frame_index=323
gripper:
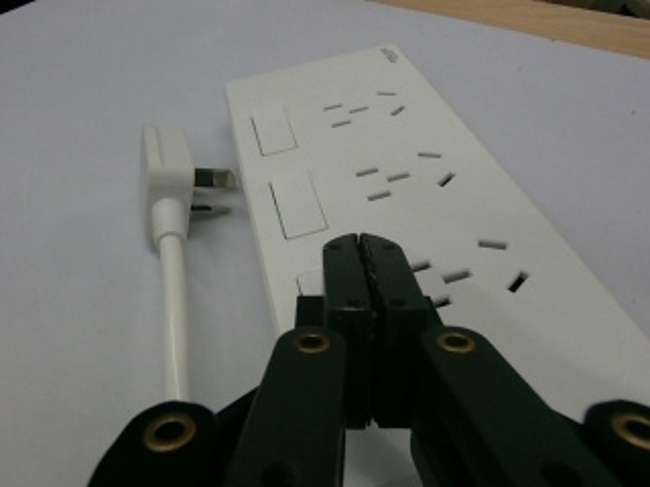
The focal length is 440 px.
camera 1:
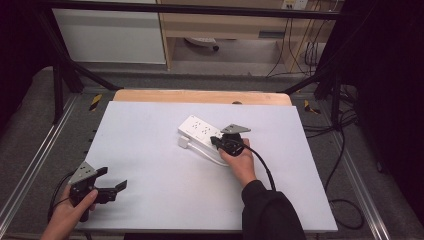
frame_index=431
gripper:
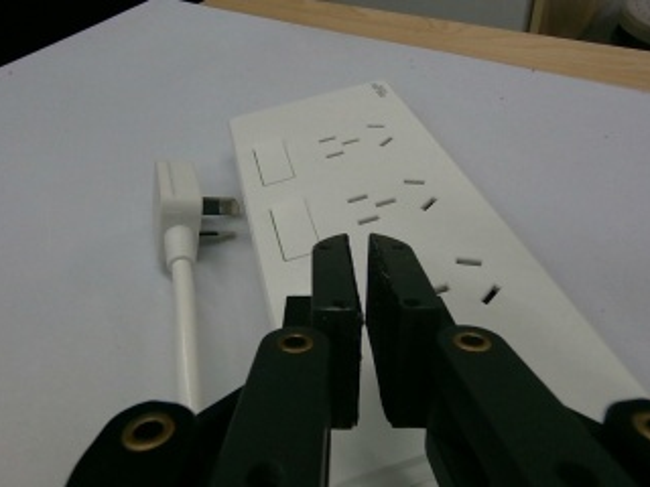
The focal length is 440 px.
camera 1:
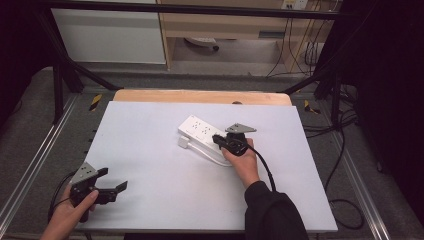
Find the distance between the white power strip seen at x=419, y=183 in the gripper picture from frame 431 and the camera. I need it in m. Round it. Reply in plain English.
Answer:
The white power strip seen at x=419, y=183 in the gripper picture from frame 431 is at a depth of 0.17 m.
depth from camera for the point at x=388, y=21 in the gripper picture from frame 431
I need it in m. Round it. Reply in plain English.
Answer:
The point at x=388, y=21 in the gripper picture from frame 431 appears at a camera distance of 0.40 m.
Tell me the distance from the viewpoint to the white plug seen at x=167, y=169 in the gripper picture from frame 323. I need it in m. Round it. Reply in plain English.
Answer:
The range from the camera to the white plug seen at x=167, y=169 in the gripper picture from frame 323 is 0.15 m.
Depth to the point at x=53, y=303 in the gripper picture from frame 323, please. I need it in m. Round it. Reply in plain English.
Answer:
The range from the camera to the point at x=53, y=303 in the gripper picture from frame 323 is 0.16 m.
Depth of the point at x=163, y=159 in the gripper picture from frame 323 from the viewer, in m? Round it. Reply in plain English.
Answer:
In camera coordinates, the point at x=163, y=159 in the gripper picture from frame 323 has a depth of 0.16 m.
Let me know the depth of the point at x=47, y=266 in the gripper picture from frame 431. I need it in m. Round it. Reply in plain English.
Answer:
The point at x=47, y=266 in the gripper picture from frame 431 has a depth from the camera of 0.20 m.
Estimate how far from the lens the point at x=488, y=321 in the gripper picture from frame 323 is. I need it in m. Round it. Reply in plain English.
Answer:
The distance from the camera to the point at x=488, y=321 in the gripper picture from frame 323 is 0.11 m.
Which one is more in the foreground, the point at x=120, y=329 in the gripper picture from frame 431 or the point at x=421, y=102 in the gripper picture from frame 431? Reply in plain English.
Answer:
In the comparison between the point at x=120, y=329 in the gripper picture from frame 431 and the point at x=421, y=102 in the gripper picture from frame 431, the closer to the camera is the point at x=120, y=329 in the gripper picture from frame 431.
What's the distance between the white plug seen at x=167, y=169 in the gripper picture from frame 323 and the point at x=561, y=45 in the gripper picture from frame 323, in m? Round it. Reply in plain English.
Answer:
A straight line from the white plug seen at x=167, y=169 in the gripper picture from frame 323 to the point at x=561, y=45 in the gripper picture from frame 323 would be 0.22 m long.
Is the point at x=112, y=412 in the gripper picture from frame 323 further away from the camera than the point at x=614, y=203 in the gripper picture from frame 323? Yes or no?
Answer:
No
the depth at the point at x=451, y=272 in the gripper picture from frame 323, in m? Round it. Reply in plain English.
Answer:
The range from the camera to the point at x=451, y=272 in the gripper picture from frame 323 is 0.12 m.
